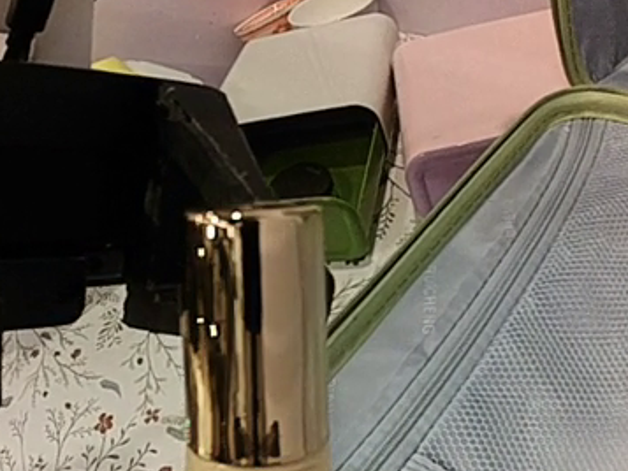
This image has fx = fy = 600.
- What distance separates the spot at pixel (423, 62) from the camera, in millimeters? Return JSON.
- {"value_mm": 543}
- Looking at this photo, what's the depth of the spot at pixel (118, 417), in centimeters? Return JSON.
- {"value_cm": 45.5}
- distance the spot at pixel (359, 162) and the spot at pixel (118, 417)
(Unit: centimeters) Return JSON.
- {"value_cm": 31.9}
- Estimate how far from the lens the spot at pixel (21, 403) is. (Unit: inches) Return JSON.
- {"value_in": 19.6}
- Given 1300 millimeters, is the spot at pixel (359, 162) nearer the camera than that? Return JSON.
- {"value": true}
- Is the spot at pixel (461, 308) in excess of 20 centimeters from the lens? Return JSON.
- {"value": true}
